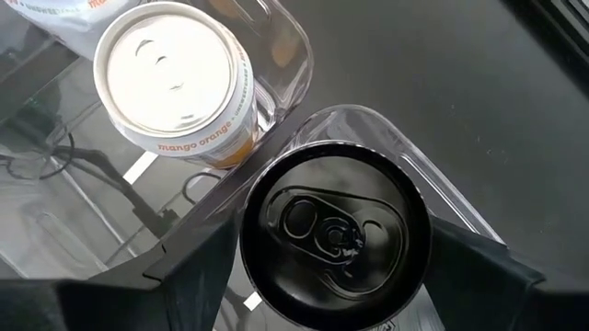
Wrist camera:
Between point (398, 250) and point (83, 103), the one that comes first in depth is point (398, 250).
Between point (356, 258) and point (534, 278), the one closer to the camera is point (534, 278).
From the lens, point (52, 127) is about 233 millimetres away.
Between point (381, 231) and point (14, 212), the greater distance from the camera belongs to point (14, 212).
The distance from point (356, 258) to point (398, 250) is 13 millimetres.
